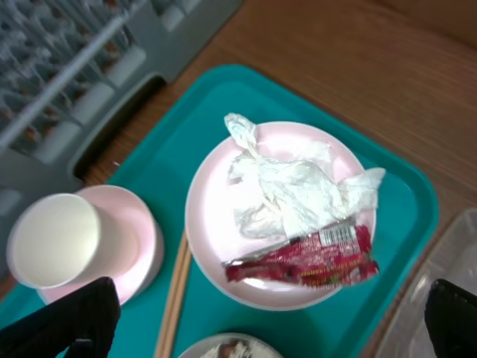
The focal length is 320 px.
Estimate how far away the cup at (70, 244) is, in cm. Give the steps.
True size ≈ 7.5 cm
Endpoints: (64, 194), (76, 282)
Size in the image = √((76 - 64)² + (282 - 194)²) = 89 px
Depth = focal length · true size / size in the image = 320 · 7.5 / 89 = 27.0 cm
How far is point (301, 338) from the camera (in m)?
0.298
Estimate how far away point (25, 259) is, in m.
0.259
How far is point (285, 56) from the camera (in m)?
0.396
